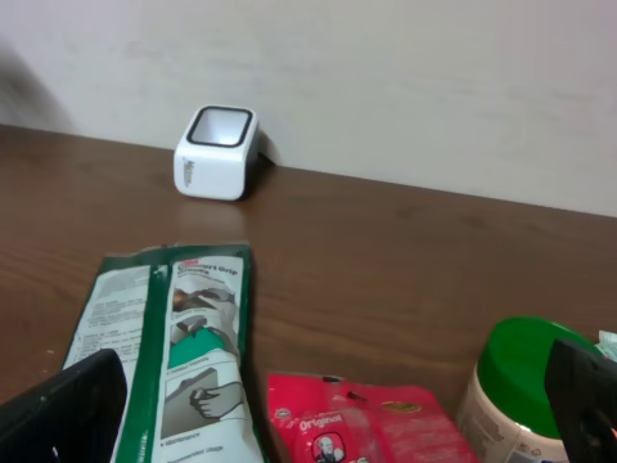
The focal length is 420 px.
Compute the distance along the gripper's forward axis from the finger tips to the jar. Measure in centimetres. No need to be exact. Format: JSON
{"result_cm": 8}
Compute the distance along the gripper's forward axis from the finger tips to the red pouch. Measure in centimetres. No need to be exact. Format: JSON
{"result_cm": 9}
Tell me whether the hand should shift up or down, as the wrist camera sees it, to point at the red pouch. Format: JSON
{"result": "down"}
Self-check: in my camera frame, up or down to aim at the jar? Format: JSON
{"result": "down"}
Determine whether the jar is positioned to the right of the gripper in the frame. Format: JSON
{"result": true}
